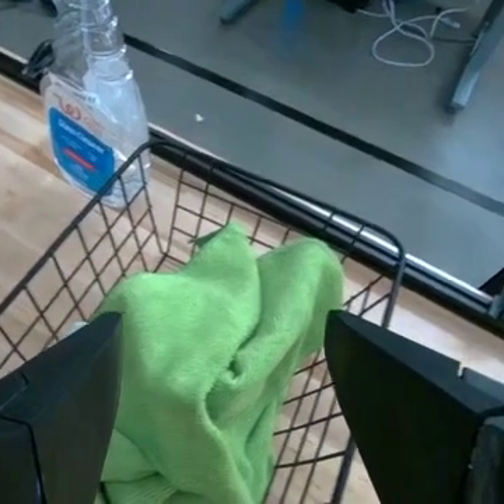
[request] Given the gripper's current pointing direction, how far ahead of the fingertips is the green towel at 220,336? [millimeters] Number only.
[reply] 144
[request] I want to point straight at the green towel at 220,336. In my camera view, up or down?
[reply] down
